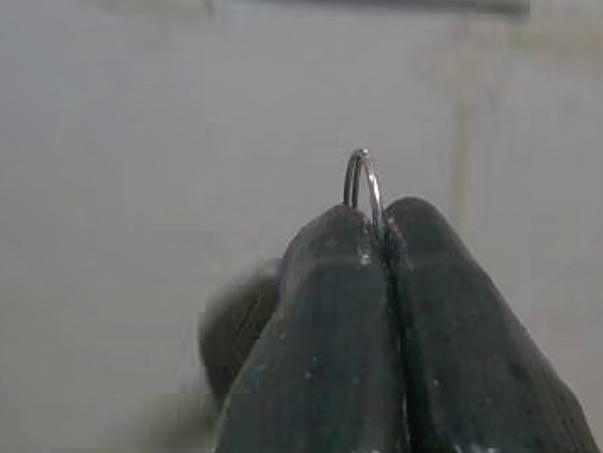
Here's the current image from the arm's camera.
[request] What depth does the camera see pixel [588, 211] at? (Unit: inches) Format: JSON
[reply] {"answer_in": 16.7}
[request] What is the depth value of pixel [520, 78]? (Unit: inches) Format: JSON
[reply] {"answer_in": 16.0}
[request] Which is the more distant of pixel [546, 162] and pixel [519, 372]? Format: JSON
[reply] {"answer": "pixel [546, 162]"}
